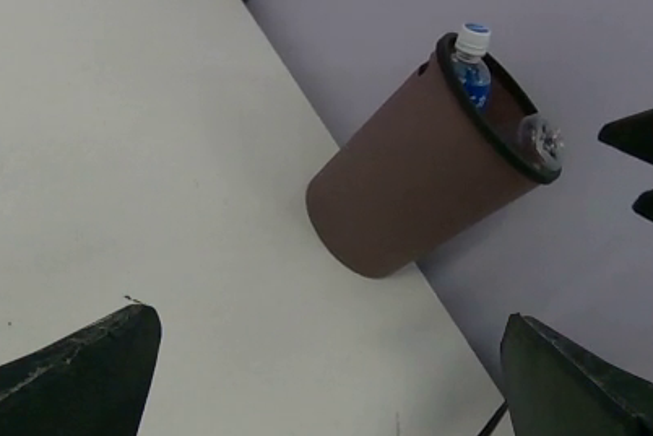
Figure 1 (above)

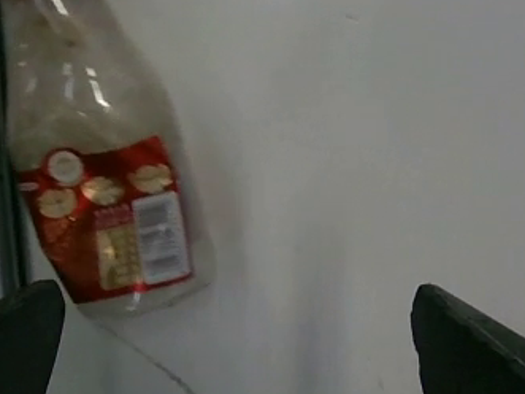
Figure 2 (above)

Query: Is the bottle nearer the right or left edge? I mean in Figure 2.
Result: Left
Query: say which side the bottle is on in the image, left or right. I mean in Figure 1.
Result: Right
